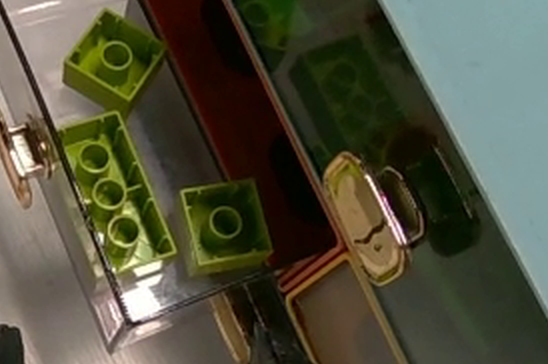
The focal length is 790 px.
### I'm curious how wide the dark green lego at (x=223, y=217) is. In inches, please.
1.2 in

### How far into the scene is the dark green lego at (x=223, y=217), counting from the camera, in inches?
12.3 in

